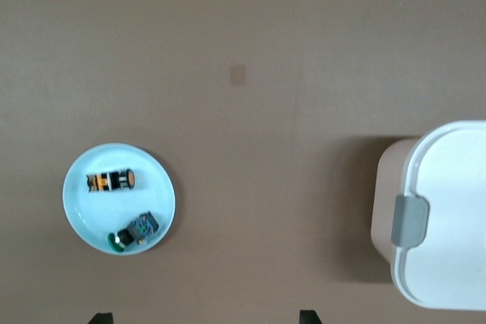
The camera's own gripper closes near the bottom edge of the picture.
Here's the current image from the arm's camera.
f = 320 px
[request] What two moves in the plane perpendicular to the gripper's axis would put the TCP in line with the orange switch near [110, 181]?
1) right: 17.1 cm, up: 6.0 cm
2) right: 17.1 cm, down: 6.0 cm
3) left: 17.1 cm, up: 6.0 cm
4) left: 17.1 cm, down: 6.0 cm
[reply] 3
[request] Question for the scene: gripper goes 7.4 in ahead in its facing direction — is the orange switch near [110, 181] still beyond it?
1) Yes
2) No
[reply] 1
